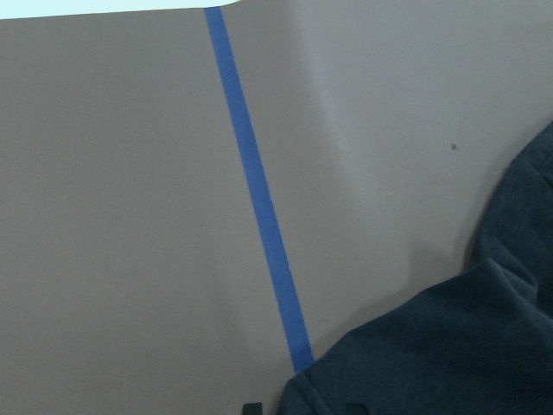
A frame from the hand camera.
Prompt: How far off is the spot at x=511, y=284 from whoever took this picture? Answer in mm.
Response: That's 194 mm.

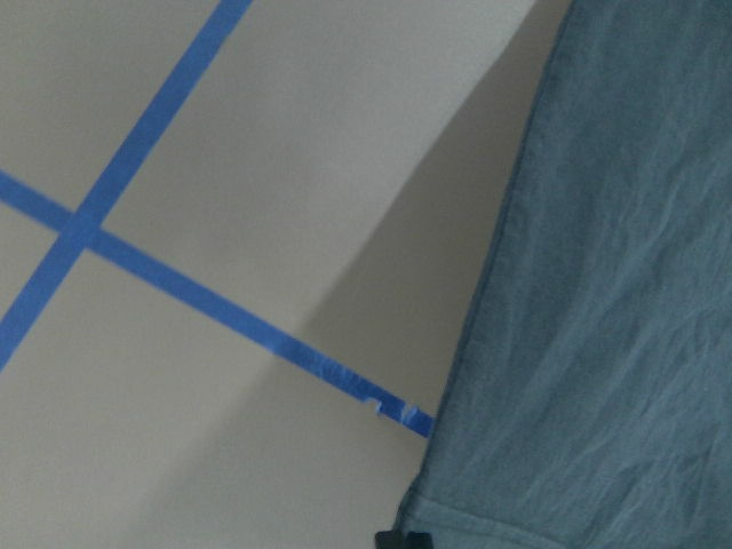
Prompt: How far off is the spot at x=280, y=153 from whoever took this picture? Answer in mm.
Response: That's 217 mm.

